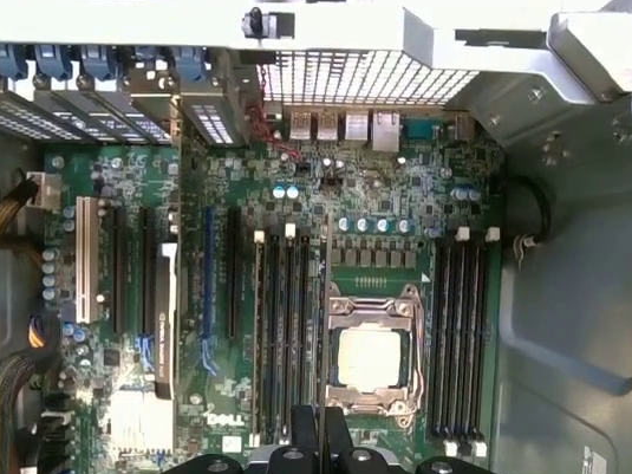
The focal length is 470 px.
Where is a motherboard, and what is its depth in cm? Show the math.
Position in the image: (228, 286)
Edge pixels: (63, 321), (496, 300)
Apparent span = sqrt((496 - 63)**2 + (321 - 300)**2) = 434 px
True span ~ 30.5 cm
Distance = focal length * true span / apparent span = 470 * 30.5 / 434 = 33.0 cm
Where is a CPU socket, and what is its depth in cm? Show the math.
Position in the image: (375, 331)
Edge pixels: (373, 414), (377, 298)
Apparent span = sqrt((377 - 373)**2 + (414 - 298)**2) = 116 px
True span ~ 8.2 cm
Distance = focal length * true span / apparent span = 470 * 8.2 / 116 = 33.2 cm
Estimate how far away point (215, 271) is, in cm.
32.8
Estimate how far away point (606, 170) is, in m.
0.216
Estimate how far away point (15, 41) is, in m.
0.172
